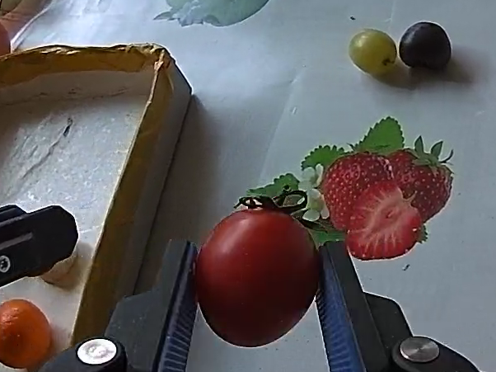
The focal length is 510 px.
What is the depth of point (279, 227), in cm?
11.4
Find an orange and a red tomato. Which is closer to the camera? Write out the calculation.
Orange: pixel (22, 332), depth: about 21.3 cm
Red tomato: pixel (255, 269), depth: about 10.8 cm
Compare the depths: 10.8 < 21.3
Closer to the camera: red tomato
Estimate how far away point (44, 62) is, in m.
0.323
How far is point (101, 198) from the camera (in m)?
0.279
